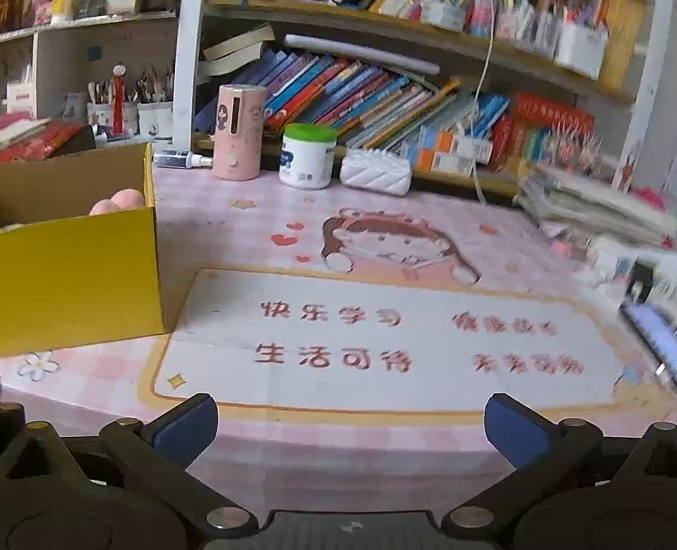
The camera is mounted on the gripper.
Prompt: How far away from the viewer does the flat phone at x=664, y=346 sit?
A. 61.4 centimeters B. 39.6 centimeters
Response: B

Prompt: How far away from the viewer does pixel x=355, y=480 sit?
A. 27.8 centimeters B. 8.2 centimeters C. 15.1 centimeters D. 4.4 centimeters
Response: A

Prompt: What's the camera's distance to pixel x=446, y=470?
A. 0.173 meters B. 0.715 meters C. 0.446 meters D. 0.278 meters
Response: D

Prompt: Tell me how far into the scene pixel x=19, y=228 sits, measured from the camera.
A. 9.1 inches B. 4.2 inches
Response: A

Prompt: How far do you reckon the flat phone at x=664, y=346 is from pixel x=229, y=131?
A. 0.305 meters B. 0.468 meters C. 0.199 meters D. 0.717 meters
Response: D

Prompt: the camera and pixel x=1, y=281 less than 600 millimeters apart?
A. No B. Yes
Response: B

